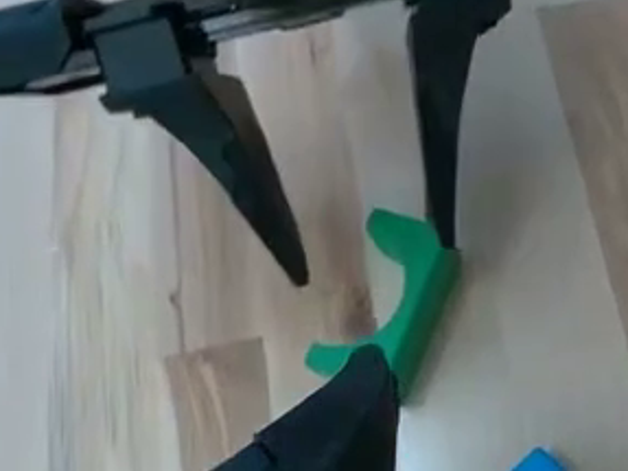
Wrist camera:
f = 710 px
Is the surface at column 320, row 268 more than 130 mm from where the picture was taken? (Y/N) Y
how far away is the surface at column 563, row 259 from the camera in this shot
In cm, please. 24.8 cm
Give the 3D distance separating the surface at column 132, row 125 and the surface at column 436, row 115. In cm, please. 16.7 cm
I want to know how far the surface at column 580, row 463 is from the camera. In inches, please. 8.7 in
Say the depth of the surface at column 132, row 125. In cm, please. 33.1 cm
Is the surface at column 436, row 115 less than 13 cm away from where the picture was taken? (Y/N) N
